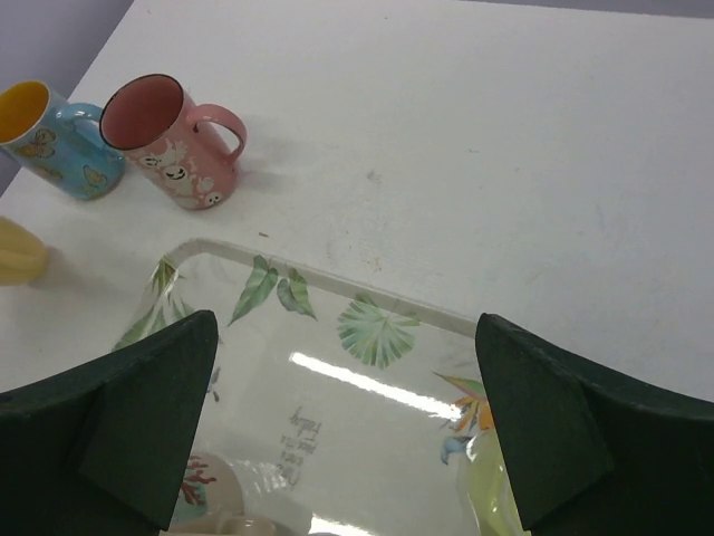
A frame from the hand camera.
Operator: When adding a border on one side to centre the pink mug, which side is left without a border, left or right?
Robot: right
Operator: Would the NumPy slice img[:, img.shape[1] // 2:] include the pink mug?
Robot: no
